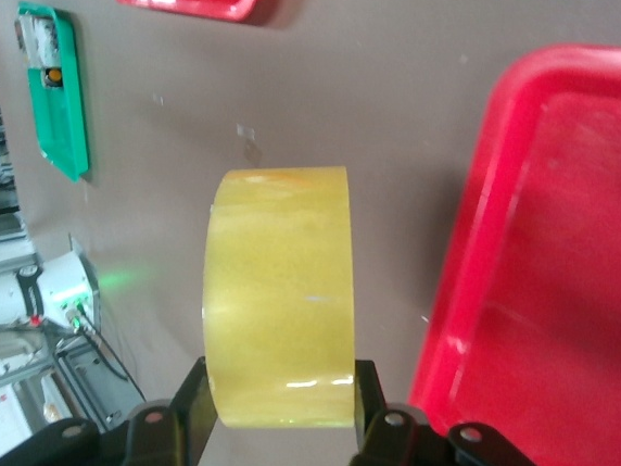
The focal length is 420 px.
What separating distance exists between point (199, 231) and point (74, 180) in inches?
18.62

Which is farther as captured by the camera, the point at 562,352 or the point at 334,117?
the point at 334,117

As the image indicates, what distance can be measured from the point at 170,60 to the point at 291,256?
1.678 feet

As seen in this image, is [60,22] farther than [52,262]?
No

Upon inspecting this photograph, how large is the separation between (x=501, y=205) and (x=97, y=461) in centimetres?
25.4

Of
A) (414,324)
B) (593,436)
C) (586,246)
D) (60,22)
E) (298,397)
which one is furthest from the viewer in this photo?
(60,22)

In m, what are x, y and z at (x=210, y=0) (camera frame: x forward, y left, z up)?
(0.426, 0.103, 0.238)

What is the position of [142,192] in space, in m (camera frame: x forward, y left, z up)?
(0.717, 0.285, 0.068)

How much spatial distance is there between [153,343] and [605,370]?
796mm

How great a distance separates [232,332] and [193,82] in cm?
46.6

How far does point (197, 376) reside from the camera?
0.465 ft

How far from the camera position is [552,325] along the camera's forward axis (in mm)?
277

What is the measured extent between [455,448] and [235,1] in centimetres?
41.4

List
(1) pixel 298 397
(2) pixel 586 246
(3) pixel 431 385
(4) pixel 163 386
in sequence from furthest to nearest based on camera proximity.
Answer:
(4) pixel 163 386, (3) pixel 431 385, (2) pixel 586 246, (1) pixel 298 397

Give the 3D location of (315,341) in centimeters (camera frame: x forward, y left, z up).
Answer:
(12.6, -0.1, -3.2)

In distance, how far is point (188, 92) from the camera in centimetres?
53.5

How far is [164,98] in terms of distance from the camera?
0.586 meters

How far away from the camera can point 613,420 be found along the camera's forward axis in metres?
0.264

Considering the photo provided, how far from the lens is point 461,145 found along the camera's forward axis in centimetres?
29.4

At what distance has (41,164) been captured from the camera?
3.851 feet

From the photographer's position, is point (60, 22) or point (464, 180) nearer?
point (464, 180)

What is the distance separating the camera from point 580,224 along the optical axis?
0.822ft

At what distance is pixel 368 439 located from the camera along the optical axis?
4.21 inches
